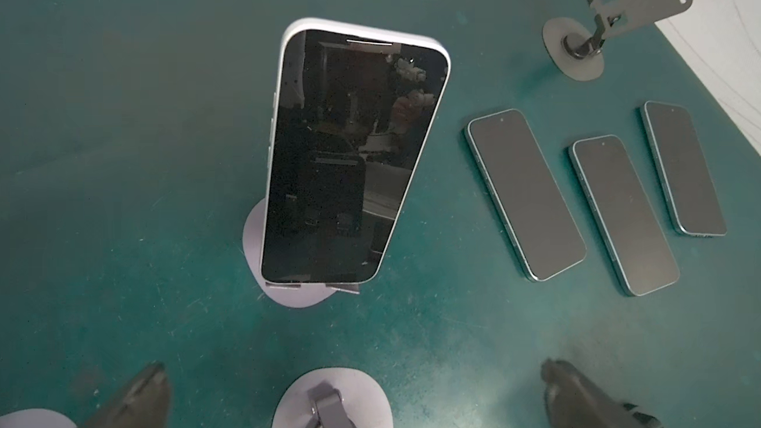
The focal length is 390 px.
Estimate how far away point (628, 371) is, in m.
0.33
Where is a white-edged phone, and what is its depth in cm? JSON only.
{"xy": [361, 80], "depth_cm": 15.9}
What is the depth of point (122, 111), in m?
0.28
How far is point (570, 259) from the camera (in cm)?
34.9
